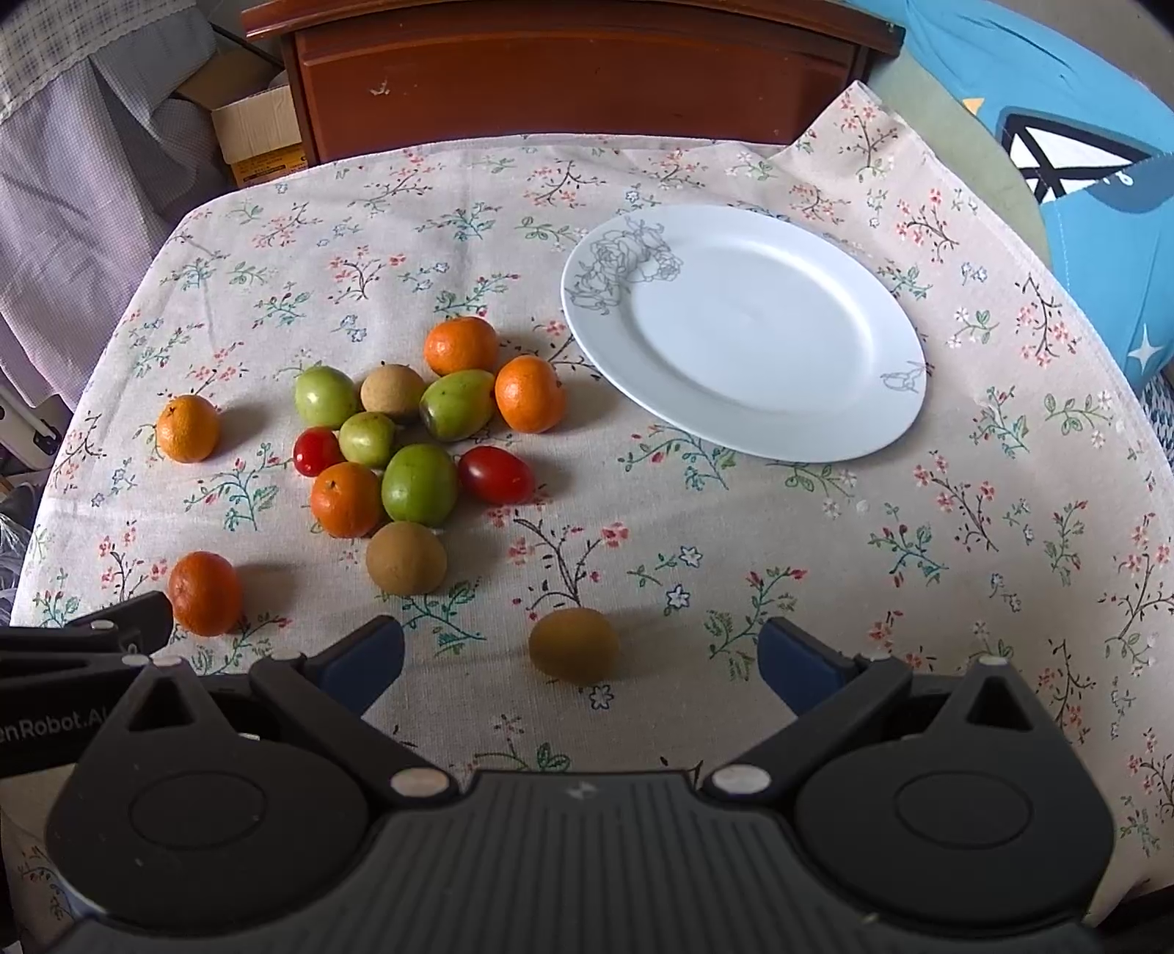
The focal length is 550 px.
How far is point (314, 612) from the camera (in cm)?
18.9
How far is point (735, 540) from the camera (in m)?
0.21
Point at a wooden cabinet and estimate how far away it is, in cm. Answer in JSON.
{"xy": [573, 74], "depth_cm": 31.8}
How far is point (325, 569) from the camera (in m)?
0.20
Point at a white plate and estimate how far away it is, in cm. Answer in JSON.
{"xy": [742, 331], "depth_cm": 27.2}
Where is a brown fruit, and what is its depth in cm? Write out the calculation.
Position in the image: (574, 644)
Edge pixels: (527, 646), (619, 646)
Span in pixels = 619 - 527 = 92 px
True span ≈ 3.0 cm
Depth = focal length × true span / span in pixels = 550 × 3.0 / 92 = 17.9 cm
